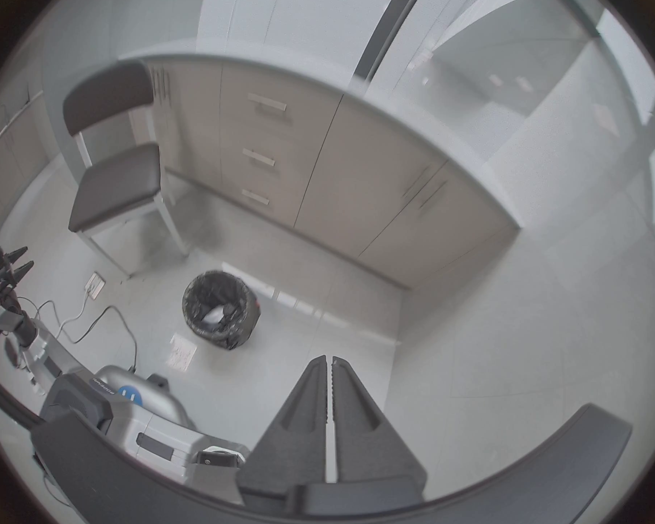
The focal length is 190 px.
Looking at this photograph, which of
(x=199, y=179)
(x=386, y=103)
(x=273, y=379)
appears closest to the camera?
(x=386, y=103)

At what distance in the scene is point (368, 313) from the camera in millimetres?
1037

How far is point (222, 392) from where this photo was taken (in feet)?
2.003

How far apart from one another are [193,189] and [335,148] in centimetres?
98.3

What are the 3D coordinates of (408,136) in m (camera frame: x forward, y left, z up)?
(0.479, -0.248, 0.382)

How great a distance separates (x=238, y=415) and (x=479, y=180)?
125.8cm

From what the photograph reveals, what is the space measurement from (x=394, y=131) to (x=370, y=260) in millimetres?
651

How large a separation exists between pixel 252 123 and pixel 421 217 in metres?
0.750

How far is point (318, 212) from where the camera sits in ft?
2.788

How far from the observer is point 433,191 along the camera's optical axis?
1.943 feet

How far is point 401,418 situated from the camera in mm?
658

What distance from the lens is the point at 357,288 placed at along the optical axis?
108.8 centimetres

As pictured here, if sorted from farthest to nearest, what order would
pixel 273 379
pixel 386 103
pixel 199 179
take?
pixel 199 179 > pixel 273 379 > pixel 386 103

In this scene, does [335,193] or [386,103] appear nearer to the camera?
[386,103]

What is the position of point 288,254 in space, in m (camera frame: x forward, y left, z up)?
(1.032, 0.220, 0.039)

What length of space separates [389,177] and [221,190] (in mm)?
876

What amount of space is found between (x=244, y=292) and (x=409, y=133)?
0.744m

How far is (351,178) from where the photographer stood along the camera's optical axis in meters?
0.665

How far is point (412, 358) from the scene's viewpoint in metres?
0.822

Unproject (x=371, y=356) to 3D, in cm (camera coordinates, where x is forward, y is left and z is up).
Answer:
(91.9, -23.3, -50.1)

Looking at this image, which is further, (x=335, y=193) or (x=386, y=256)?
(x=386, y=256)

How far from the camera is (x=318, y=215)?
2.843 feet
